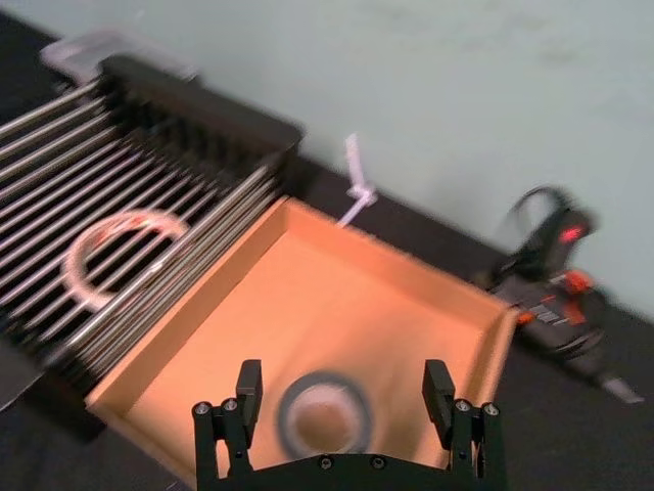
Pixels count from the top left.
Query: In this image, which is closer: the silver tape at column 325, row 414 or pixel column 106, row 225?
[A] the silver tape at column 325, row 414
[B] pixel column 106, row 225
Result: [A] the silver tape at column 325, row 414
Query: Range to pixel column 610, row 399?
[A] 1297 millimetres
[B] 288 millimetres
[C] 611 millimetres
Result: [B] 288 millimetres
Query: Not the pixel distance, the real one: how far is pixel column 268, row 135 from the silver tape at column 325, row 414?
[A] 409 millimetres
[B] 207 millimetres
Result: [B] 207 millimetres
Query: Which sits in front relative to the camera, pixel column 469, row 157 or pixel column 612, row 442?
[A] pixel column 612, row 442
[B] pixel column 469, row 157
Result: [A] pixel column 612, row 442
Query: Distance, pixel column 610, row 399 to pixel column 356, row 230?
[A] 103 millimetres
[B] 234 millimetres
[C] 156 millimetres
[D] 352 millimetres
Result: [B] 234 millimetres
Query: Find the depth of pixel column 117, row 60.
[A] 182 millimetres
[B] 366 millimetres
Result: [B] 366 millimetres
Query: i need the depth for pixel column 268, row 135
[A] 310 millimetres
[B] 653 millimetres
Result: [A] 310 millimetres
